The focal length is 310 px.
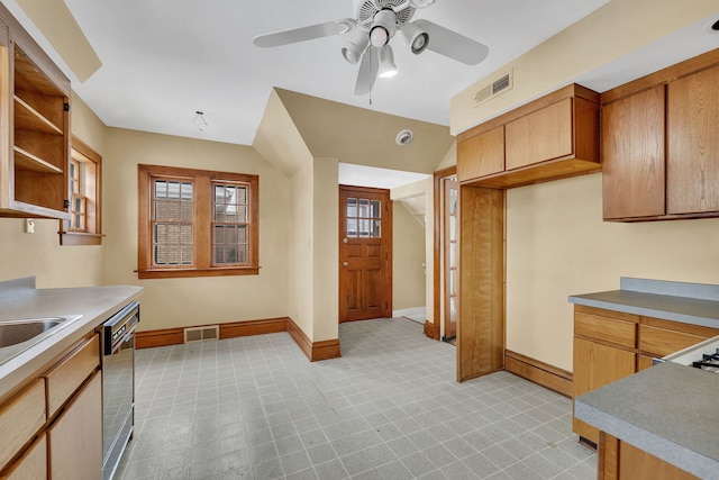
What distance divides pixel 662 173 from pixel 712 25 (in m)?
0.73

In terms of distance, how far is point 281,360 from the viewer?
3.41 meters

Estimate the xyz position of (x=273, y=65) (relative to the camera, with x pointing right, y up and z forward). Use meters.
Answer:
(-0.67, 1.35, 2.42)

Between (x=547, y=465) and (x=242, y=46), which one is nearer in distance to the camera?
(x=547, y=465)

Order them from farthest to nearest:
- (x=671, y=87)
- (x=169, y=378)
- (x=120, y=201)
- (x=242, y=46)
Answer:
(x=120, y=201), (x=169, y=378), (x=242, y=46), (x=671, y=87)

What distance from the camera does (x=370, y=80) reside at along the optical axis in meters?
1.87

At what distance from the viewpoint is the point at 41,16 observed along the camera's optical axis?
1.71 meters

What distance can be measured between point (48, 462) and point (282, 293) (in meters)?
3.41

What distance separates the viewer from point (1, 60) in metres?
1.48

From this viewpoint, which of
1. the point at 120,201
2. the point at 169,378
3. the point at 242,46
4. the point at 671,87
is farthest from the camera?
the point at 120,201

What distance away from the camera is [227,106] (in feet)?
10.3

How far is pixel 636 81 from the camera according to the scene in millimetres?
1934

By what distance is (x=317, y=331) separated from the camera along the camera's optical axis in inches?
135

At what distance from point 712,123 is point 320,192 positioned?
2908mm

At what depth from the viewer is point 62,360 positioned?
3.76 feet

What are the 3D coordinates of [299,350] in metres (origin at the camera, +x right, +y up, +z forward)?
(-0.72, -1.31, 3.71)

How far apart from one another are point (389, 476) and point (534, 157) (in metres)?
2.24

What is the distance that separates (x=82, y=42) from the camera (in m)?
2.12

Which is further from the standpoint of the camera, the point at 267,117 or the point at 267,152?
the point at 267,152

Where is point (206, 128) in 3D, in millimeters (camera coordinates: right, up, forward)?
(-1823, 1322, 3703)

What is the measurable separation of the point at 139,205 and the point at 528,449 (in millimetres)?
4482

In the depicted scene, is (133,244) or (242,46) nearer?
(242,46)

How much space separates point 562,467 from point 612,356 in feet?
2.29
